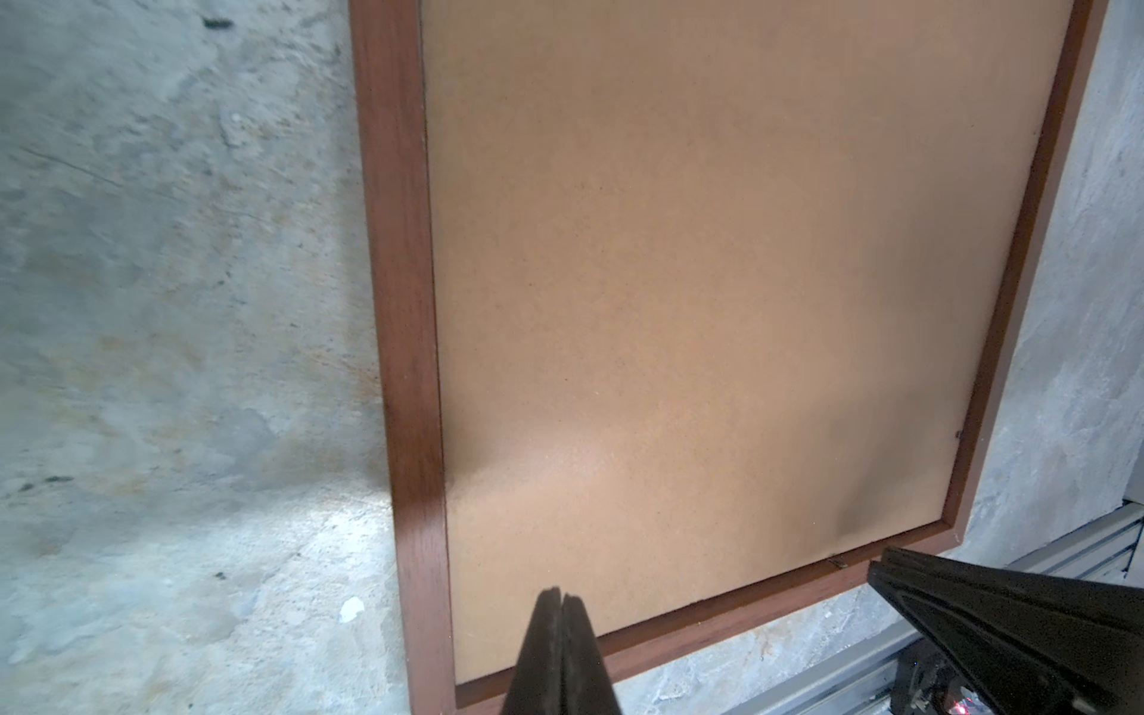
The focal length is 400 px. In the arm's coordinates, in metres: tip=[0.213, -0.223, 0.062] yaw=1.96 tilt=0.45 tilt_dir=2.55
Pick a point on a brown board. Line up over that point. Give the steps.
Brown board: pixel (729, 195)
Going straight down, the gripper lands at: (498, 502)
Gap right in the picture ≈ 0.084 m
Gap up in the picture ≈ 0.097 m
Picture right, in the arm's axes = (cos(yaw), sin(yaw)) = (cos(1.96), sin(1.96)) = (-0.379, 0.925)
Picture up, in the arm's axes = (-sin(yaw), cos(yaw)) = (-0.925, -0.379)
Move = gap right × picture right + gap up × picture up = 0.084 × (-0.379, 0.925) + 0.097 × (-0.925, -0.379) = (-0.122, 0.041) m
Goal = tip + move = (0.213, -0.223) + (-0.122, 0.041) = (0.091, -0.182) m
Distance to move = √((-0.122)² + 0.041²) = 0.129 m
Lined up before the move (within 0.02 m)? 0.129 ≥ 0.02, so no
